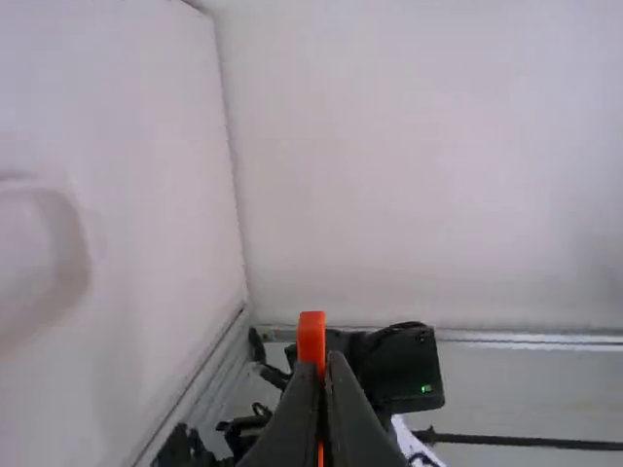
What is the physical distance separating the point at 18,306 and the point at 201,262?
403 mm

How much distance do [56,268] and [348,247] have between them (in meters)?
0.658

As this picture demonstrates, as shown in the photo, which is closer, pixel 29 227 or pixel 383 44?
pixel 29 227

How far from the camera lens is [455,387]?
0.978 metres

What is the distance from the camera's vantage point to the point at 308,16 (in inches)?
32.19

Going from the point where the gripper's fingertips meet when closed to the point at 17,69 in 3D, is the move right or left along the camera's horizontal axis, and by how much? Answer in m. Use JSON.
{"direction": "left", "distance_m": 0.305}

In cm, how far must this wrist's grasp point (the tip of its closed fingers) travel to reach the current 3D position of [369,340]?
23.1

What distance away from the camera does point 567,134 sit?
0.821 m

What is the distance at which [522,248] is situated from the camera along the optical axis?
902mm

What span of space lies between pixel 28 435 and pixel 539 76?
102.1cm

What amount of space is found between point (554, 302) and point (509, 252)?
0.173 m

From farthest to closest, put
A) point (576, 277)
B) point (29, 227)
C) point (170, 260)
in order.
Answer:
1. point (576, 277)
2. point (170, 260)
3. point (29, 227)

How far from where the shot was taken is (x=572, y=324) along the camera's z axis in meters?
0.937

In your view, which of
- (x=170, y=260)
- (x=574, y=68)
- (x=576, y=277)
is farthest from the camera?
(x=576, y=277)

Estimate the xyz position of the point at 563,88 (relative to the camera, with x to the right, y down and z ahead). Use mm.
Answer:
(515, -316, 797)

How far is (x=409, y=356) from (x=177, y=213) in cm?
51.9

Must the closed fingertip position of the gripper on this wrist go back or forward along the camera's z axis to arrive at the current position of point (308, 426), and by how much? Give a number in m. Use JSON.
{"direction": "back", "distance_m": 0.033}

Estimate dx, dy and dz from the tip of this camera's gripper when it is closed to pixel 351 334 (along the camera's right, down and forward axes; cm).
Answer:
(2.8, 5.3, 24.7)

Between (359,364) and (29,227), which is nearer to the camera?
(359,364)

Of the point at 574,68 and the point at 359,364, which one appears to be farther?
the point at 574,68

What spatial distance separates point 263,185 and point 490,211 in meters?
0.547

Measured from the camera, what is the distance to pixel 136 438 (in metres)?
0.551

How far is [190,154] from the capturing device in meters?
0.731

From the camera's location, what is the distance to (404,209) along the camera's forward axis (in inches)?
36.04

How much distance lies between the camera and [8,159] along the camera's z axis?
36.7cm

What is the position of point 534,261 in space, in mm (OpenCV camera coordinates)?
(516, 58, 906)

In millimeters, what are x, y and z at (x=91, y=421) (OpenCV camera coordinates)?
(-283, 229, 465)
